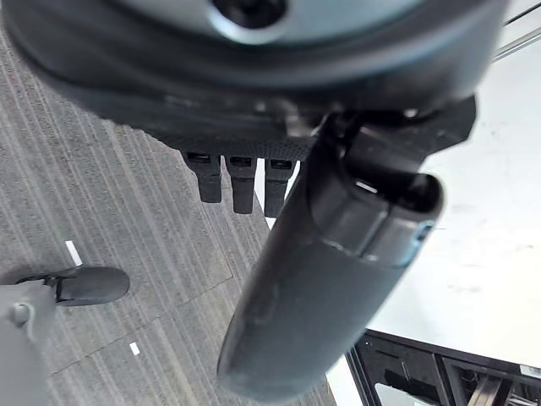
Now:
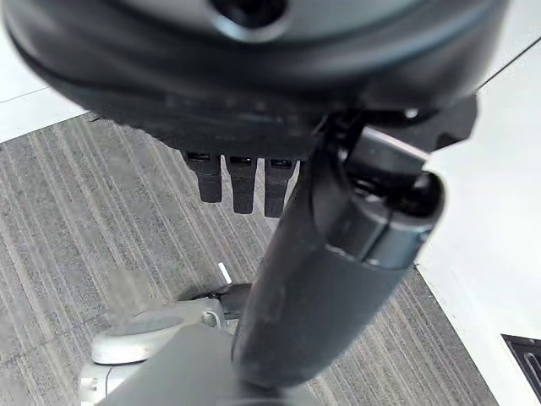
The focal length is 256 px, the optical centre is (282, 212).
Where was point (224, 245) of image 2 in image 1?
[75, 222]
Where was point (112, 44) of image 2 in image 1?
on the gripper
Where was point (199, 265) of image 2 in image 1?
[35, 242]
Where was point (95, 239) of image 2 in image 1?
out of view
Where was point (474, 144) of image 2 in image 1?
hidden
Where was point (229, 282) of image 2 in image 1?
[77, 265]
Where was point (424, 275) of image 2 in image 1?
hidden
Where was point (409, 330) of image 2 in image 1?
hidden
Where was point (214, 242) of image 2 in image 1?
[61, 216]
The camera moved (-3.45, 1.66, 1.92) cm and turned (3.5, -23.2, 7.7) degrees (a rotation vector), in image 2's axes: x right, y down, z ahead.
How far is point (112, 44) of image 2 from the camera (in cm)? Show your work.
In image 1: it moves with the camera, so can't triangulate
Estimated depth ≈ 4.0 cm
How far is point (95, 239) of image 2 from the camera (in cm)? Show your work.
In image 1: out of view, so can't triangulate
Estimated depth ≈ 62.1 cm
